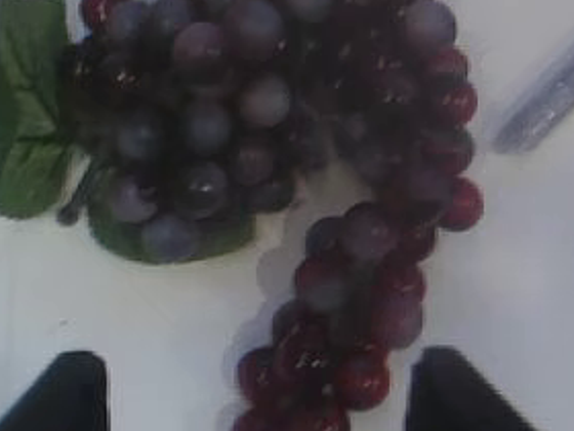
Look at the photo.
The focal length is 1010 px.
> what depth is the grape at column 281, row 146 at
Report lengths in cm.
~32.6 cm
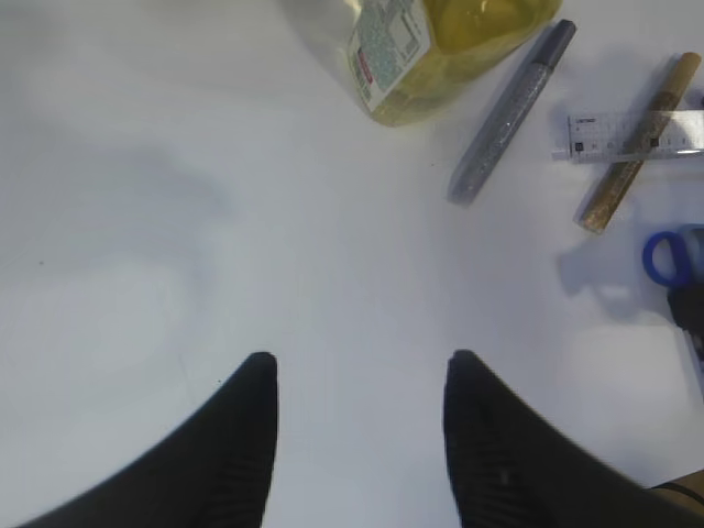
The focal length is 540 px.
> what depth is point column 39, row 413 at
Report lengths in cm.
~28.7 cm
